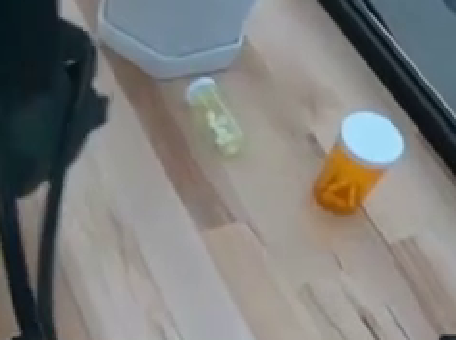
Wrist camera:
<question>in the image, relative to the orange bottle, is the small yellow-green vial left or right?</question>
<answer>left</answer>
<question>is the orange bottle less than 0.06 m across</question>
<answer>yep</answer>
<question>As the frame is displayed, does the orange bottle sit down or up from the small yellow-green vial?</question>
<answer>down</answer>
